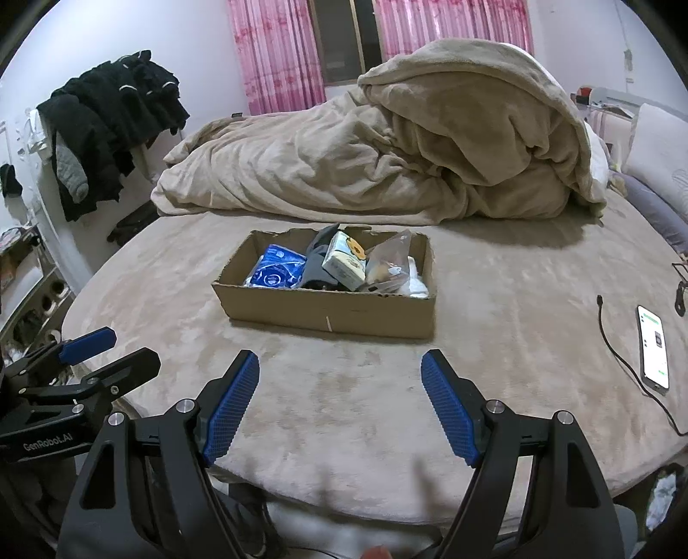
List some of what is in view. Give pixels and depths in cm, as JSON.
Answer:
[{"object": "cardboard box", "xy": [327, 312], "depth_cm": 27.8}]

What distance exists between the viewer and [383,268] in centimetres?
27.9

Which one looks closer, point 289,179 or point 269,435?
point 269,435

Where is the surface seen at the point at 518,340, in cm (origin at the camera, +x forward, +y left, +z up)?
(25.1, -20.7, -6.7)

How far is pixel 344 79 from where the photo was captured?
221.0 centimetres

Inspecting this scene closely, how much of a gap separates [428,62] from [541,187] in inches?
13.48

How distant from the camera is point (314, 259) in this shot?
0.968 ft

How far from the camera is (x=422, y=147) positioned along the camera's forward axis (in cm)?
40.7

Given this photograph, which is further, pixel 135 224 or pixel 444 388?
pixel 135 224

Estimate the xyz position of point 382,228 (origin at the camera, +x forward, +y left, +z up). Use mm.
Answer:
(473, -77, 98)

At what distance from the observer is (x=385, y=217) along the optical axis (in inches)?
18.96

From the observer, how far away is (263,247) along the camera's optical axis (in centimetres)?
38.6

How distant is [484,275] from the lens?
0.344 m

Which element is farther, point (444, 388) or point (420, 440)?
point (420, 440)

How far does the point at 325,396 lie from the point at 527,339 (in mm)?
239

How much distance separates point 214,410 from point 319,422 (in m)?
0.183

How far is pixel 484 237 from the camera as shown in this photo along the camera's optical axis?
1.372ft

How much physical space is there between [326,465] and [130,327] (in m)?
0.385
